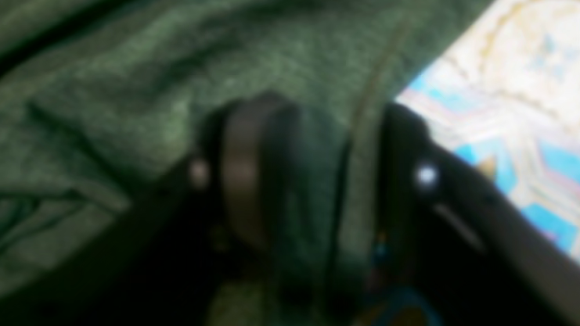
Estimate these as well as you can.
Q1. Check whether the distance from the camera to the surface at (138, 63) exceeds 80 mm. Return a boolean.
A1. True

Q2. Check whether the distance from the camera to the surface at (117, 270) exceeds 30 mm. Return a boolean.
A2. True

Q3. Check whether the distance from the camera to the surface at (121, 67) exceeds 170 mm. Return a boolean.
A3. False

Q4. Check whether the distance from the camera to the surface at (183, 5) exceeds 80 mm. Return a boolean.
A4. True

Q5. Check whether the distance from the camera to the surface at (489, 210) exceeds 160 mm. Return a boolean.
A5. False

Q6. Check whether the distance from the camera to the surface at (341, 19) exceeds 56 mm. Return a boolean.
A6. True

